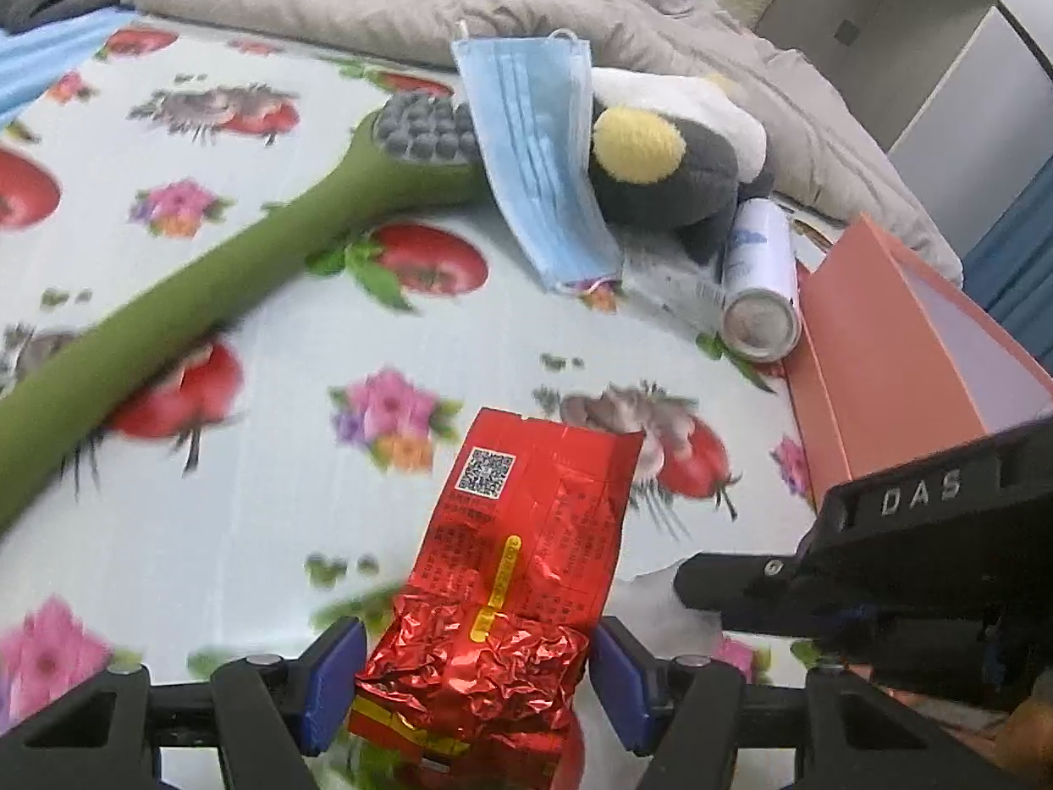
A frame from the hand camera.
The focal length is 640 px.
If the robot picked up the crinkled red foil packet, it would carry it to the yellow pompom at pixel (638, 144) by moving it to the right in the frame.
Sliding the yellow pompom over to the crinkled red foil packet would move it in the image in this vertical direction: down.
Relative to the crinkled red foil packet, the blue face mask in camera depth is farther.
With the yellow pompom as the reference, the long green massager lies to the left in the picture.
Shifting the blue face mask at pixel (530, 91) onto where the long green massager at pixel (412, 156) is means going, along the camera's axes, 7 cm left, 6 cm down and 2 cm back.
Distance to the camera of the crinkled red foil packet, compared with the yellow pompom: closer.
